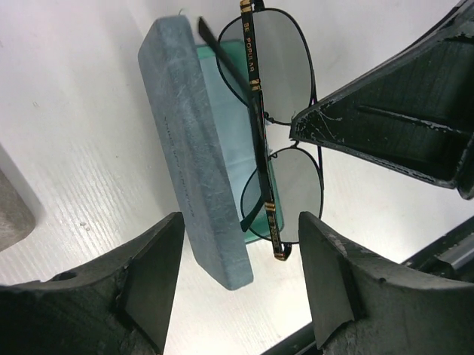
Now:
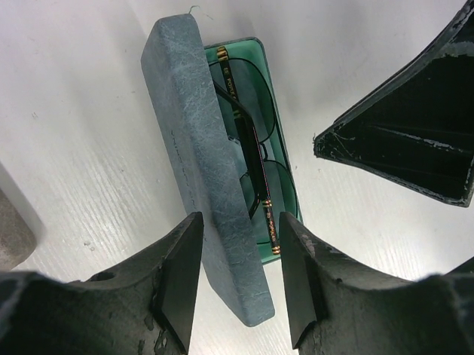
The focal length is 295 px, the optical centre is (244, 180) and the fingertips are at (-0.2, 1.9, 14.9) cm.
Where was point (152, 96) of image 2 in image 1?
[147, 86]
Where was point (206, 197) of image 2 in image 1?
[194, 173]
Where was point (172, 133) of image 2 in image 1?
[166, 119]
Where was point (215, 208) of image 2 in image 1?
[203, 182]
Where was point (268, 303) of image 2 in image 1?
[248, 269]
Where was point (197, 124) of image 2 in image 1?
[189, 109]
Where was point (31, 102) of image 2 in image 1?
[32, 93]
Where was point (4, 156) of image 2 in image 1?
[6, 140]
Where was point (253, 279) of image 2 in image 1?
[234, 246]
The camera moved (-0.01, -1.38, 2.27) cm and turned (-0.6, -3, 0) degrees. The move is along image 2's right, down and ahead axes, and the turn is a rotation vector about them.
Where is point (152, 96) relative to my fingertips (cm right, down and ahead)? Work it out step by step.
In image 1: (147, 86)
Lens distortion: small, but there's too little parallax to triangulate reliably
Depth ≈ 18.0 cm
Right of the camera = (x − centre x) × depth ÷ focal length = (152 − 244) × 18.0 ÷ 295 = -5.6 cm
Down from the camera = (y − centre y) × depth ÷ focal length = (96 − 180) × 18.0 ÷ 295 = -5.1 cm
From the fingertips = (right, down, depth) − fingertips = (-5.6, -5.1, 18.0) − (-0.2, 1.9, 14.9) = (-5.4, -7.0, 3.1) cm
Between the fingers? no
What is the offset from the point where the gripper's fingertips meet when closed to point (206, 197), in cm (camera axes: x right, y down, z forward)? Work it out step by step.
In image 1: (194, 173)
Lens distortion: small
Without the rotation = (194, 173) rotated by (0.6, 3, 0) degrees = (210, 170)
Parallax in y = 170 − 197 = -27 px
Pixels from centre = 170 − 180 = -10 px
Depth = (focal length × move down − pixels from centre × move ahead) ÷ parallax = (295 × (-1.38) − (-10) × 2.27) ÷ (-27) = (-407.1 − (-22.7)) ÷ (-27) = -384.4 ÷ (-27) = 14.2 cm
Right of the camera = (x − centre x) × depth ÷ focal length = (206 − 244) × 14.2 ÷ 295 = -1.8 cm
Down from the camera = (y − centre y) × depth ÷ focal length = (197 − 180) × 14.2 ÷ 295 = 0.8 cm
From the fingertips = (right, down, depth) − fingertips = (-1.8, 0.8, 14.2) − (-0.2, 1.9, 14.9) = (-1.6, -1.1, -0.7) cm
Between the fingers? maybe
